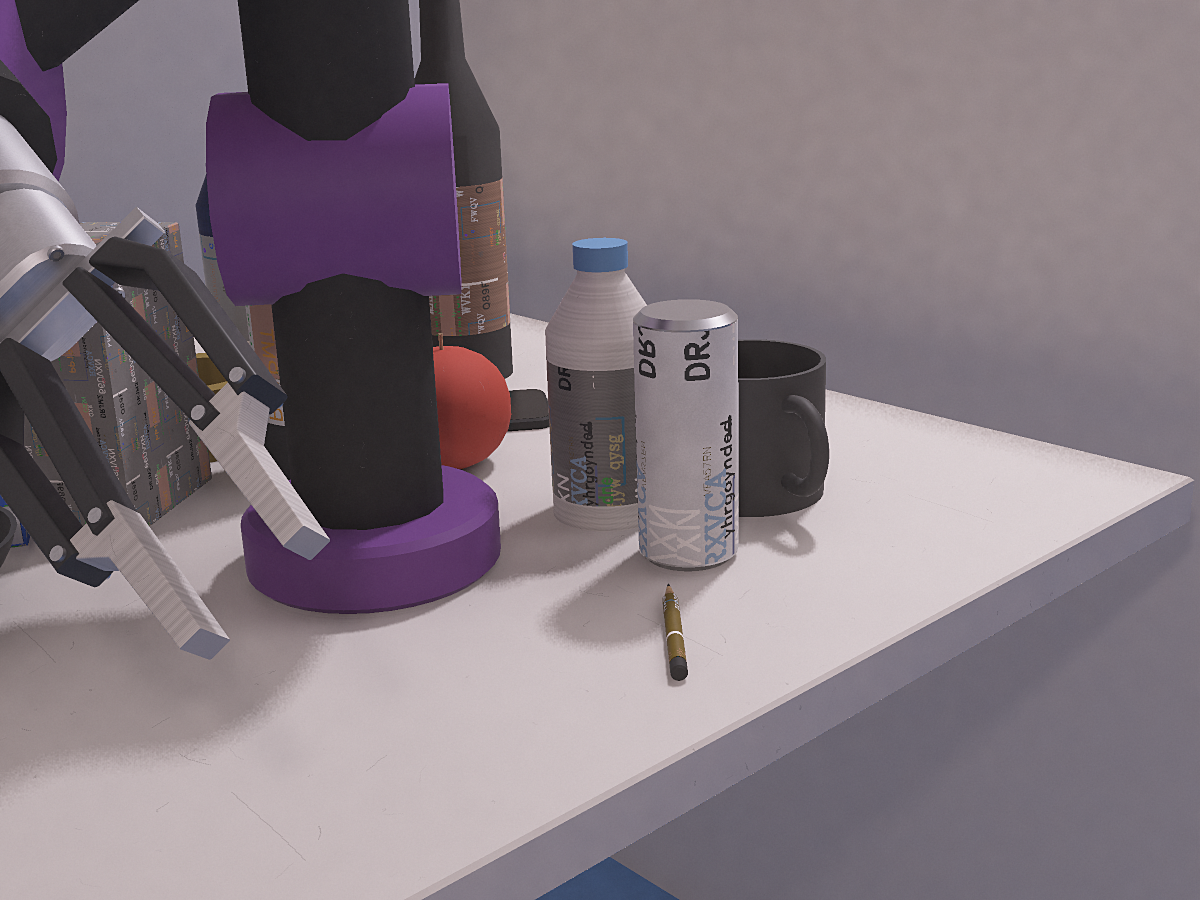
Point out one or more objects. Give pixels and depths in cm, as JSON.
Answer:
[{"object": "can", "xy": [687, 433], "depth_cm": 71.7}]

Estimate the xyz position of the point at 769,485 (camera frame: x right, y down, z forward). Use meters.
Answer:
(0.096, 0.020, 0.808)

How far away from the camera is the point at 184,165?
4531 millimetres

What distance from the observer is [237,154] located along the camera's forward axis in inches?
25.75

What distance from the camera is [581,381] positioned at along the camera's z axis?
0.78 metres

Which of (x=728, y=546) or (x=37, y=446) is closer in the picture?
(x=728, y=546)

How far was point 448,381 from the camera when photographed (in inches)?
34.08

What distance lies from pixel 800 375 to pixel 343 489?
0.850ft

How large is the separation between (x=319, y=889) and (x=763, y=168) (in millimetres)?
851

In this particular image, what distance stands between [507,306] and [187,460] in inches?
12.04

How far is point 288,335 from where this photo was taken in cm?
70.0

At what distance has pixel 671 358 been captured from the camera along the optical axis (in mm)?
706

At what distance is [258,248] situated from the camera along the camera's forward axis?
66.3 centimetres

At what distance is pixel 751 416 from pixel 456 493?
168 mm

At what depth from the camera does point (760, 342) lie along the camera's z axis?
866 millimetres

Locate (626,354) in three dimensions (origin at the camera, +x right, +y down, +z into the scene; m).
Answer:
(0.014, -0.051, 0.770)

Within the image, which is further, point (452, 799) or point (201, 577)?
point (201, 577)

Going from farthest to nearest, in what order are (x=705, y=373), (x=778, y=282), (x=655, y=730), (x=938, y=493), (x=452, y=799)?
1. (x=778, y=282)
2. (x=938, y=493)
3. (x=705, y=373)
4. (x=655, y=730)
5. (x=452, y=799)
